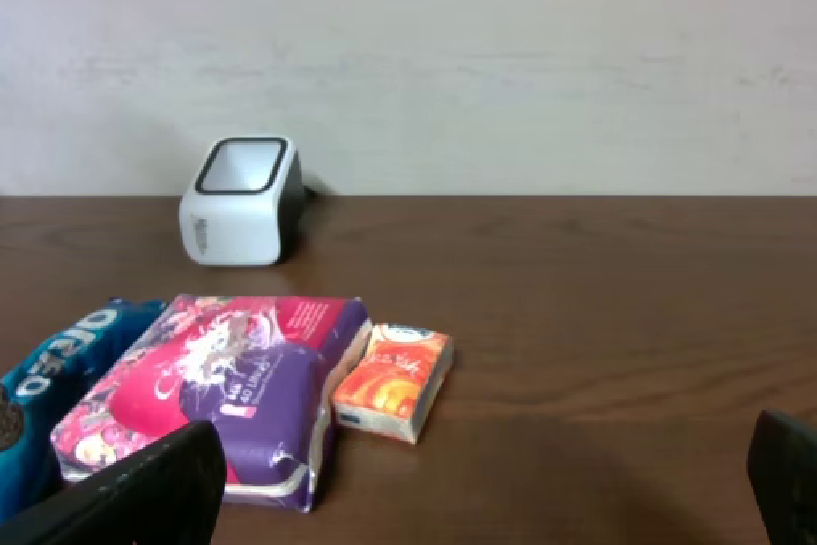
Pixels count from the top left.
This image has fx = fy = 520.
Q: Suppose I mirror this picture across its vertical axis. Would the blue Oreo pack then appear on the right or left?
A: right
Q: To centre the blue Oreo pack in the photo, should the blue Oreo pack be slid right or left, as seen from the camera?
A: right
